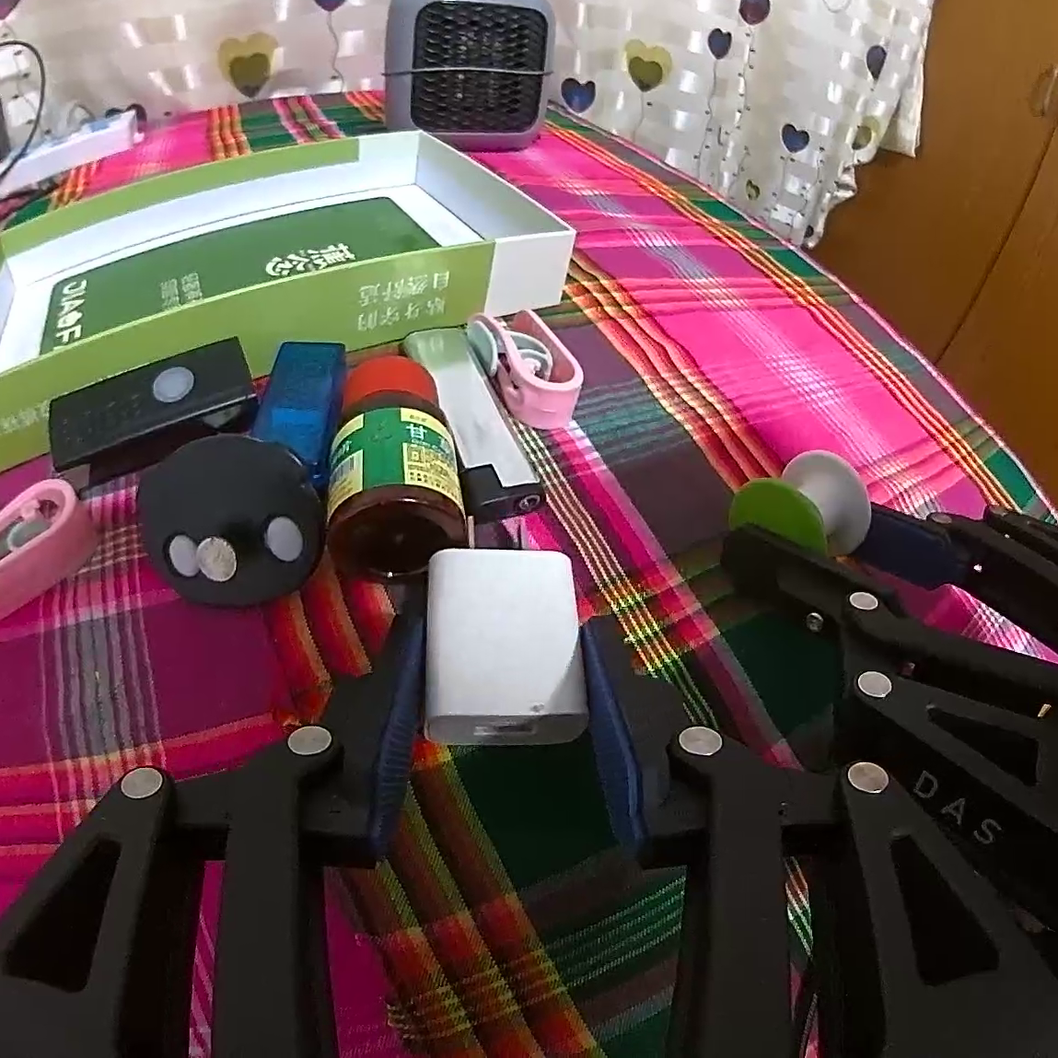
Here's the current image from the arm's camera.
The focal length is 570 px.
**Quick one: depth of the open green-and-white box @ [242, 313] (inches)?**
6.0 inches from the camera.

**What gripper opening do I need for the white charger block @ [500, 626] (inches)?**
roughly 1.2 inches

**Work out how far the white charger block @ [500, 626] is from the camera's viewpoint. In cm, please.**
The depth is 11.2 centimeters.

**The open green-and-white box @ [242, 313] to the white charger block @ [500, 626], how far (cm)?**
Straight line: 11.7 centimeters.

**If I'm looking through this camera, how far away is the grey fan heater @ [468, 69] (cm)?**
The depth is 29.8 centimeters.

